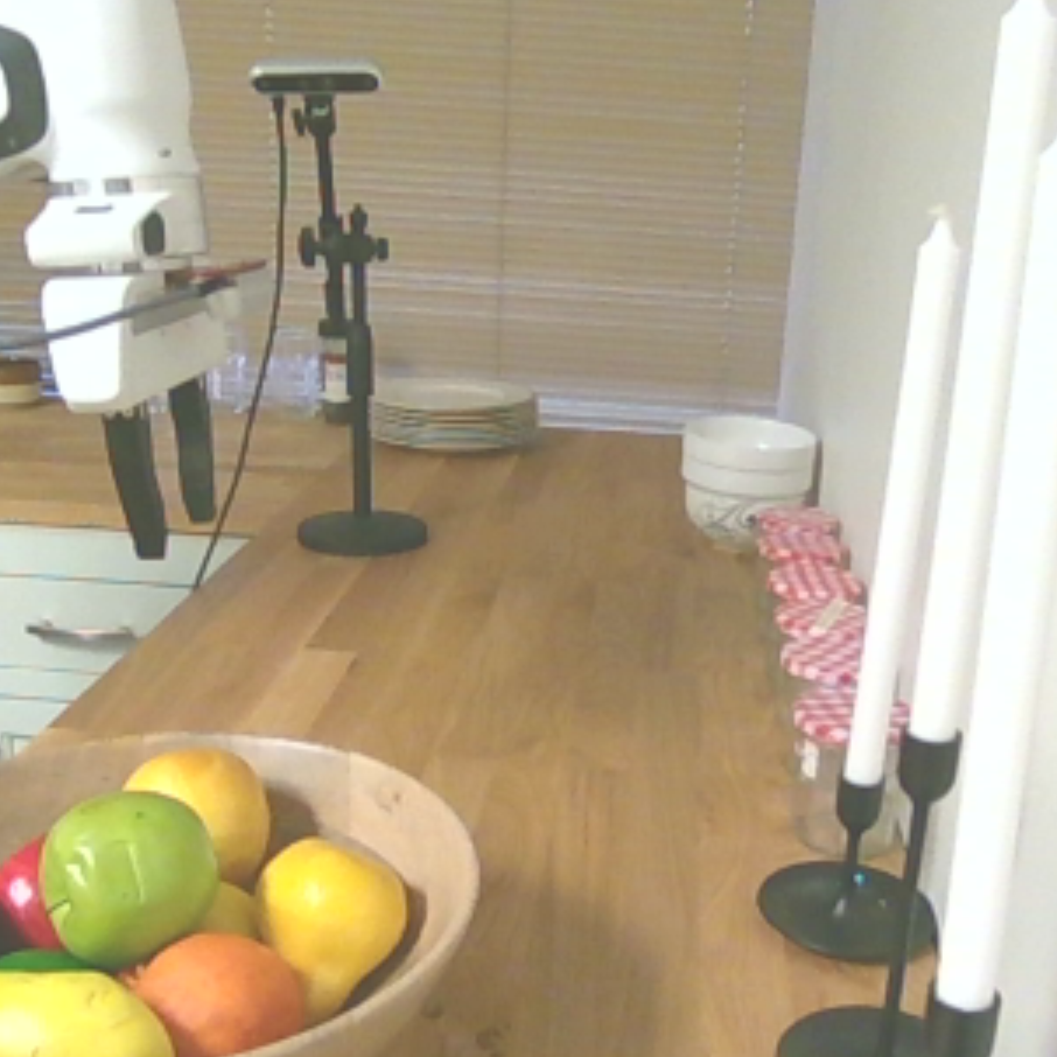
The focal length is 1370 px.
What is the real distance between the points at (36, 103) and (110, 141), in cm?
4.3
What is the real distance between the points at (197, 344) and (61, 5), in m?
0.21
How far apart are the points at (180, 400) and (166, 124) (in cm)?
18.2
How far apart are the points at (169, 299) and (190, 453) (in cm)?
11.1
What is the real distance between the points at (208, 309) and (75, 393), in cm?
16.5
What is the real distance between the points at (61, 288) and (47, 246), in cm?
2.3
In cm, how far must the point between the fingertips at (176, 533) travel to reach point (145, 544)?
4.8
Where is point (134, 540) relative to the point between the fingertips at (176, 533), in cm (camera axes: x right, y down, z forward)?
-1.2, 0.6, -4.8
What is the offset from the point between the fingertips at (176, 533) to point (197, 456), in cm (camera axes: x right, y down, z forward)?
0.7, -5.2, 2.6
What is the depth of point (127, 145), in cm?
77.6
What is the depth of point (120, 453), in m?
0.81
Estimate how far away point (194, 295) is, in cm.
88.0
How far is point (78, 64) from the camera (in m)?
0.76
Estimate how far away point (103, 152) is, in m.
0.77
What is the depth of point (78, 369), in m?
0.75
